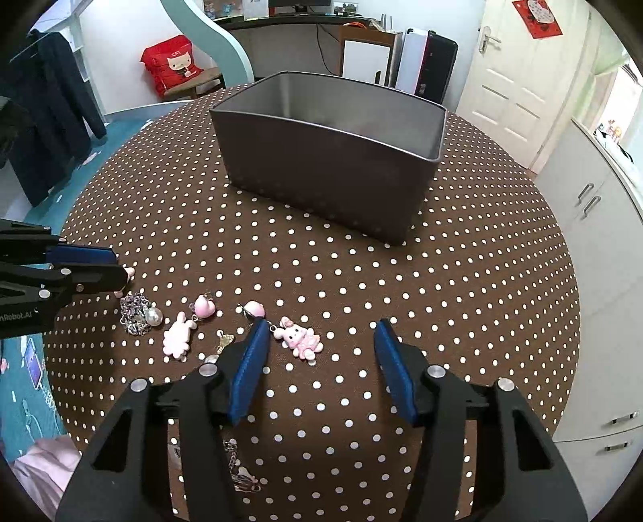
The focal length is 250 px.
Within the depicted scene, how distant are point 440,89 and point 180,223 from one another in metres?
1.67

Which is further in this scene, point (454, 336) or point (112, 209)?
point (112, 209)

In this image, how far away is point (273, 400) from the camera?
0.11 m

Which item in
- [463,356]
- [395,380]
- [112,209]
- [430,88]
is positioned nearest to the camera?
[395,380]

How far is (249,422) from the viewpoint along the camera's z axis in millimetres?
100

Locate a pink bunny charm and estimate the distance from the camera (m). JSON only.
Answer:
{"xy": [301, 341], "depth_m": 0.120}

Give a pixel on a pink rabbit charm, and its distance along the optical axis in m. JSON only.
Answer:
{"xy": [177, 339], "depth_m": 0.112}

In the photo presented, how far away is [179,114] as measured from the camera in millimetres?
271

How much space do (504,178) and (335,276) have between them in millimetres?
234

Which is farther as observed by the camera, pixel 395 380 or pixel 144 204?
pixel 144 204

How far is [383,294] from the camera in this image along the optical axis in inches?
5.45

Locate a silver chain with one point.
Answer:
(138, 315)

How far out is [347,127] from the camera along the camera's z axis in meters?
0.20

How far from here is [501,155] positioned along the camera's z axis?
0.24m

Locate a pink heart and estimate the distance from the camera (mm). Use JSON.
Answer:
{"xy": [205, 307], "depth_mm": 122}

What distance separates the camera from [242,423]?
10.0cm

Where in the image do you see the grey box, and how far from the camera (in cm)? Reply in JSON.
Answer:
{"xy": [329, 168], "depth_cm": 12.9}

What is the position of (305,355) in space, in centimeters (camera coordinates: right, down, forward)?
(-0.8, 4.7, 11.7)

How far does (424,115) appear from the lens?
0.15m

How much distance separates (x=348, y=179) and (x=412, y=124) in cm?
9.3

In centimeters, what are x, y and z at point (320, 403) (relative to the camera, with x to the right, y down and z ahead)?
(0.0, 7.0, 10.7)

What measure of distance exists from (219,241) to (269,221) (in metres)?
0.04
